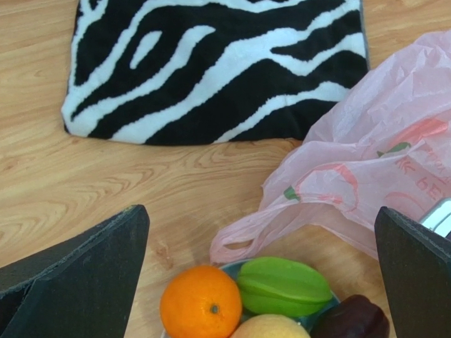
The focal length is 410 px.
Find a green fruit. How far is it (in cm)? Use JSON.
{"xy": [281, 283], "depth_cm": 39.9}
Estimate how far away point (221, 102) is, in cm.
48.2
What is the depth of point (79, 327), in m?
0.096
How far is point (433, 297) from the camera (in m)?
0.100
